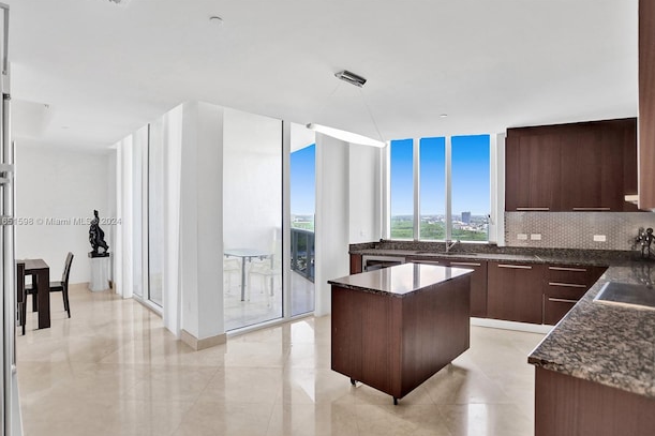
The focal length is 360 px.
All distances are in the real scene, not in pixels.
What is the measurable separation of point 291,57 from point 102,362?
10.9ft

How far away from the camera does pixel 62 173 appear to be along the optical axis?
6.91 m

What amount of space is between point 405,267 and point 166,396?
246cm

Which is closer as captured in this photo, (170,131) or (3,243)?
(3,243)

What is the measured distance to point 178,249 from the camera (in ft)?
13.7

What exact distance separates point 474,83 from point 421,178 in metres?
2.73

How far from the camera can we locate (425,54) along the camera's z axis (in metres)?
2.62

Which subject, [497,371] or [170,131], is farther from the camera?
[170,131]

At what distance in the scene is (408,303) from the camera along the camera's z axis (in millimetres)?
2734

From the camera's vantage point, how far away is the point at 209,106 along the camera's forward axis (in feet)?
13.0

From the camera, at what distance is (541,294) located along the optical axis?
4.41m

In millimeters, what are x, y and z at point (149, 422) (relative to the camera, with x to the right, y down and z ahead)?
(-1238, 1426, 2491)

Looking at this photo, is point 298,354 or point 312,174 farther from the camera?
point 312,174

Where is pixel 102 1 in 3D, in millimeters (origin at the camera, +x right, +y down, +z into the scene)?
(-1231, -1184, 1982)

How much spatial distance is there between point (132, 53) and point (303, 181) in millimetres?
2899

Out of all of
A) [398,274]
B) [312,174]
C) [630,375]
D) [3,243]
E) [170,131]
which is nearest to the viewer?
[630,375]

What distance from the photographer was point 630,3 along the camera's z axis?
1.96 m

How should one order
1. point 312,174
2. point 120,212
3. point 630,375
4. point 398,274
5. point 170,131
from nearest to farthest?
1. point 630,375
2. point 398,274
3. point 170,131
4. point 312,174
5. point 120,212

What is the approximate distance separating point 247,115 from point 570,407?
437 cm

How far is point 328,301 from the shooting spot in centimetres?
530

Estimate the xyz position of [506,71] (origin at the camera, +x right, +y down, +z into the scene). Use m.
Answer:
(1.45, -1.19, 2.94)

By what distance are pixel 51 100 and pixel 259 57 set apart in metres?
2.68

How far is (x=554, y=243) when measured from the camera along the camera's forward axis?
4.91 metres
